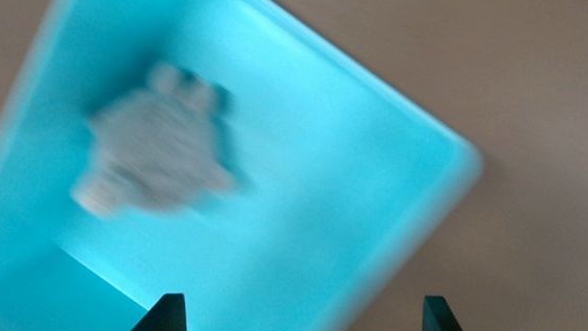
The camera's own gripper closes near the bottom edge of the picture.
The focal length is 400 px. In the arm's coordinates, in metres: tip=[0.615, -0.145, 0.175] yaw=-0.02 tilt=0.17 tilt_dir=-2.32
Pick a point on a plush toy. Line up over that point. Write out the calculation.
Plush toy: pixel (154, 153)
Spot straight below the gripper: (341, 195)
Gap right in the picture ≈ -0.126 m
Gap up in the picture ≈ 0.046 m
Picture right, in the arm's axes = (cos(yaw), sin(yaw)) = (cos(-0.02), sin(-0.02)) = (1.000, -0.020)
Picture up, in the arm's axes = (-sin(yaw), cos(yaw)) = (0.020, 1.000)
Move = gap right · picture right + gap up · picture up = -0.126 · (1.000, -0.020) + 0.046 · (0.020, 1.000) = (-0.125, 0.049) m
Target = tip + move = (0.615, -0.145) + (-0.125, 0.049) = (0.490, -0.096) m
Length of the move = √((-0.125)² + 0.049²) = 0.134 m
Lined up to begin with (within 0.02 m)? 0.134 ≥ 0.02, so no
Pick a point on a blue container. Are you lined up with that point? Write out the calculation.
Blue container: pixel (348, 174)
Spot straight below the gripper: (341, 195)
Gap right in the picture ≈ 0.007 m
Gap up in the picture ≈ 0.018 m
Picture right, in the arm's axes = (cos(yaw), sin(yaw)) = (cos(-0.02), sin(-0.02)) = (1.000, -0.020)
Picture up, in the arm's axes = (-sin(yaw), cos(yaw)) = (0.020, 1.000)
Move = gap right · picture right + gap up · picture up = 0.007 · (1.000, -0.020) + 0.018 · (0.020, 1.000) = (0.007, 0.018) m
Target = tip + move = (0.615, -0.145) + (0.007, 0.018) = (0.622, -0.127) m
Length of the move = √(0.007² + 0.018²) = 0.019 m
Lined up (within 0.02 m)? 0.019 < 0.02, so yes
